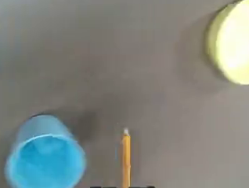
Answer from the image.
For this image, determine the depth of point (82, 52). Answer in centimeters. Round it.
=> 38
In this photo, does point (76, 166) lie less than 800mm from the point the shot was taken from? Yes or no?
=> Yes.
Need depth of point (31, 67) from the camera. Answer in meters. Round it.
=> 0.37
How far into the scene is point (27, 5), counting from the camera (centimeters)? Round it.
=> 35
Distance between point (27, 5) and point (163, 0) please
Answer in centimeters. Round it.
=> 17
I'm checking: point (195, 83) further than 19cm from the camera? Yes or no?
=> Yes.
